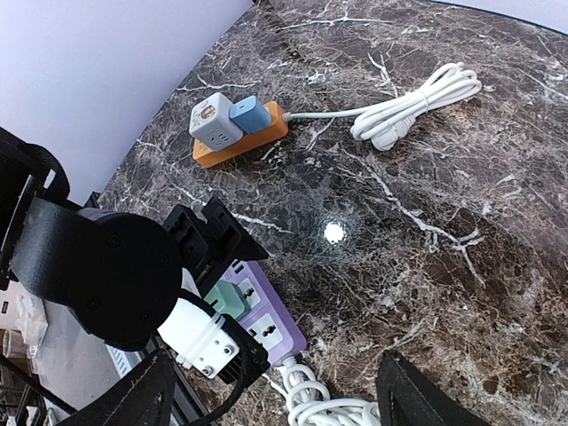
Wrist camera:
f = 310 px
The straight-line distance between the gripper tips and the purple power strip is 0.213 meters.
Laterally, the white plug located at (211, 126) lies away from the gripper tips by 0.087 meters left.
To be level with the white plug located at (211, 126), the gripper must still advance 0.340 meters.
